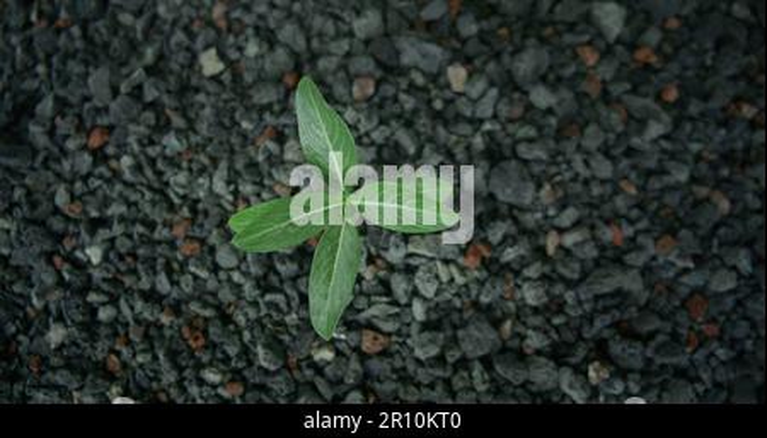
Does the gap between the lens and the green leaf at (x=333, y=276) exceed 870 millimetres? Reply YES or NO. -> NO
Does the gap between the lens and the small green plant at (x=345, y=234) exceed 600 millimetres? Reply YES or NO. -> NO
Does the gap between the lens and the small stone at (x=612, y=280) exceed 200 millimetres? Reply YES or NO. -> YES
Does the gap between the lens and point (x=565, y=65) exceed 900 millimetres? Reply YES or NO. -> NO
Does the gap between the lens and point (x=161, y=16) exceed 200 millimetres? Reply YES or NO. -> YES
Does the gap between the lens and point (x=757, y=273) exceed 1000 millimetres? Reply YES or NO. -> NO
